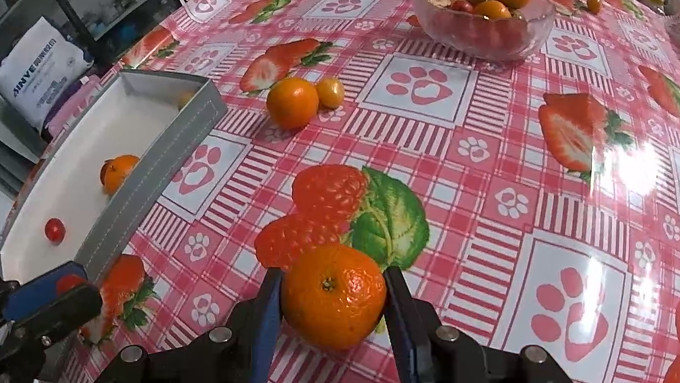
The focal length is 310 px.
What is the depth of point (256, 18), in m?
0.335
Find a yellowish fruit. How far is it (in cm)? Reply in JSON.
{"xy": [330, 89], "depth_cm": 19.7}
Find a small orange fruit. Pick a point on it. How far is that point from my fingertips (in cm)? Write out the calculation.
Where the fingertips would meet: at (334, 283), depth ≈ 12.9 cm
Small orange fruit: at (333, 289), depth ≈ 9.5 cm
Ahead = object depth − fingertip depth = 9.5 − 12.9 = -3.4 cm
Right of the fingertips ≈ -0.1 cm
Down from the fingertips ≈ -0.8 cm
Total distance = √(ahead² + right² + down²) = √((-3.4)² + (-0.1)² + (-0.8)²) = 3.5 cm
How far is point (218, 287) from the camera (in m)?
0.157
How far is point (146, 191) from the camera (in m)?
0.192
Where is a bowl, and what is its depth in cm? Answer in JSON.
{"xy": [507, 39], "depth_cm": 16.5}
